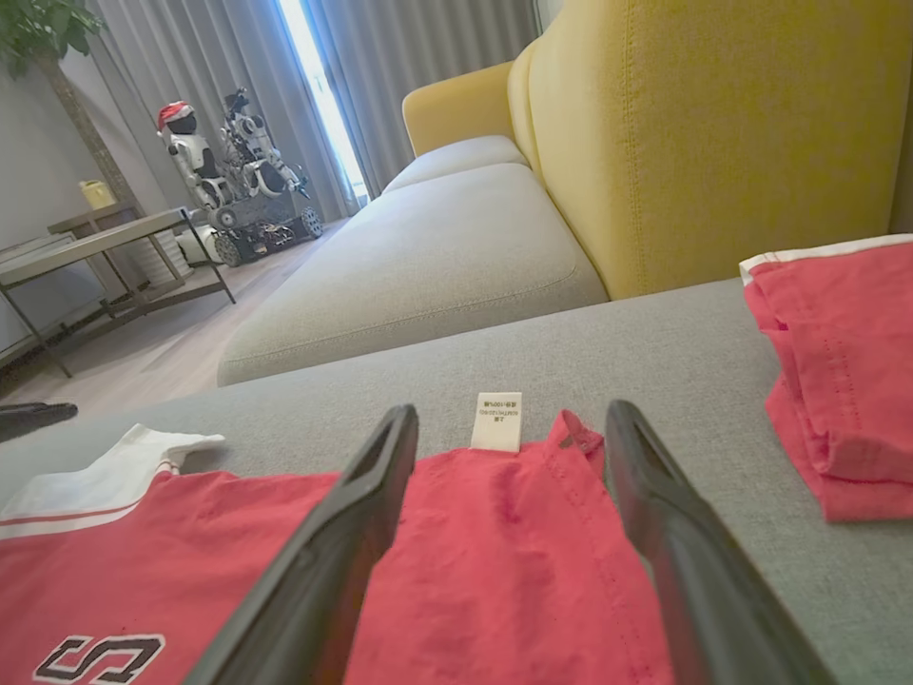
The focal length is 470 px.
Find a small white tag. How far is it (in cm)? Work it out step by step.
Location: (498, 405)
Edge pixels: (475, 420), (521, 422)
Apparent size = sqrt((521 - 475)^2 + (422 - 420)^2) = 46 px
Physical size ≈ 2.6 cm
Distance = focal length * physical size / apparent size = 470 * 2.6 / 46 = 26.6 cm
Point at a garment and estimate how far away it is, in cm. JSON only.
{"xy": [97, 588], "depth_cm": 23.3}
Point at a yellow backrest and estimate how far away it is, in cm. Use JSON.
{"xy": [709, 110], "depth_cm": 44.2}
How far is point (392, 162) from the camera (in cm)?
345.4
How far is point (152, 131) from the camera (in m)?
3.16
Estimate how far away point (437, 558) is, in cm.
19.4
